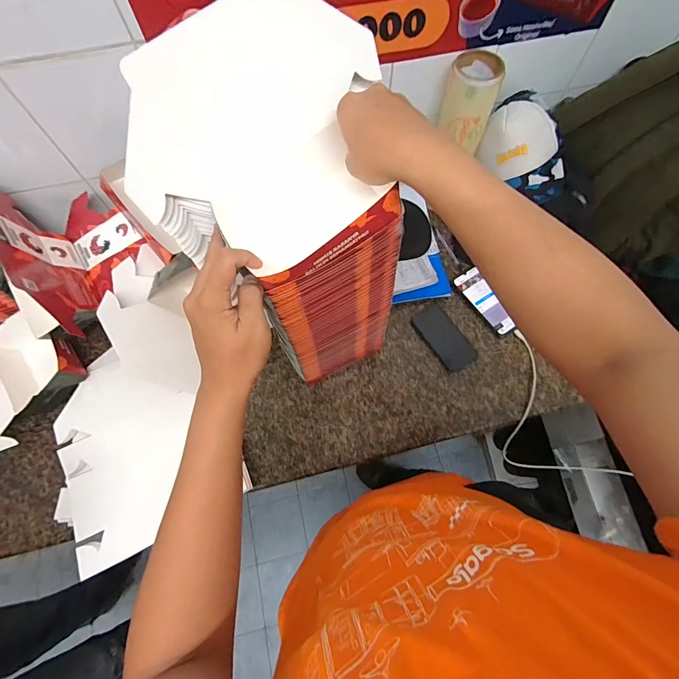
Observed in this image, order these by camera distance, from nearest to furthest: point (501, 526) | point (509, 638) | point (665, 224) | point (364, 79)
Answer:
1. point (509, 638)
2. point (501, 526)
3. point (364, 79)
4. point (665, 224)

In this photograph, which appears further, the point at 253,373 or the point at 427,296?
the point at 427,296

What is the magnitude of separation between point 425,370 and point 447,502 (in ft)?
1.234

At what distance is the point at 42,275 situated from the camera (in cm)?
58.4

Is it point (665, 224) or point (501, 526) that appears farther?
point (665, 224)

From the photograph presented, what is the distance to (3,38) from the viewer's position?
482 millimetres

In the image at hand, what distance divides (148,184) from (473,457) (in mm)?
1433

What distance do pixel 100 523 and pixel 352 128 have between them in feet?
2.364

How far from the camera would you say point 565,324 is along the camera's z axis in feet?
1.011

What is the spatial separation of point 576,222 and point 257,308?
680 mm

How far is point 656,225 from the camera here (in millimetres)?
663

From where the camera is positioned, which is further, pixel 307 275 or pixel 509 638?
pixel 307 275

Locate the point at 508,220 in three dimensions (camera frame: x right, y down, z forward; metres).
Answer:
(0.143, -0.101, 0.300)

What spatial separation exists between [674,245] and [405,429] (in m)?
0.621

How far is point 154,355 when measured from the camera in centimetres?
62.9

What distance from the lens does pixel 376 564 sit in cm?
35.1

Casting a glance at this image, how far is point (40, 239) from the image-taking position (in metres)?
0.628

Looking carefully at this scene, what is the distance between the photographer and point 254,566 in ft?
4.206

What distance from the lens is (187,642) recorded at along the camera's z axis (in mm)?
291

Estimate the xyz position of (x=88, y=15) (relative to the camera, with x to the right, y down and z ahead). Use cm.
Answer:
(-33.9, -43.8, 48.1)

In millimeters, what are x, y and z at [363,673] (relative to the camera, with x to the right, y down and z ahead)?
(16, 216, 230)

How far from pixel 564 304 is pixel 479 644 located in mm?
253

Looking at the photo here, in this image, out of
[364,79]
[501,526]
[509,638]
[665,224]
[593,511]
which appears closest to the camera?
[509,638]
